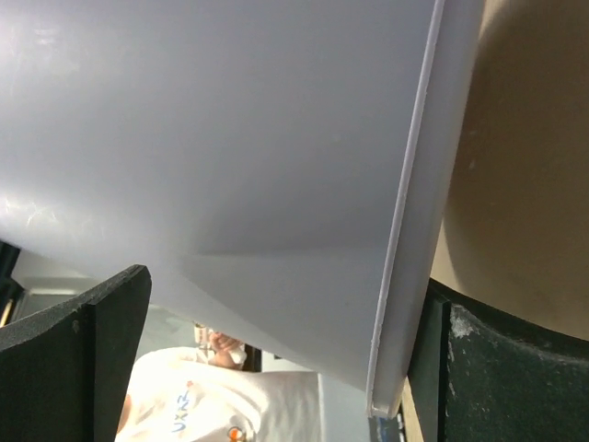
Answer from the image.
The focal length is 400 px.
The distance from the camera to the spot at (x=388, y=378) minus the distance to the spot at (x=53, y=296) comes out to -2.618 metres.
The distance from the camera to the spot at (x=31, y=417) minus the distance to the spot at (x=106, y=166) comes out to -0.058 metres.
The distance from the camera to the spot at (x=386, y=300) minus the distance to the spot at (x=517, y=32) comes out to -0.119 metres.
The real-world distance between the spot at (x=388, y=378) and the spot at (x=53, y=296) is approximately 3.196 metres.
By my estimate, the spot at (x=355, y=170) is 0.102 metres from the camera.
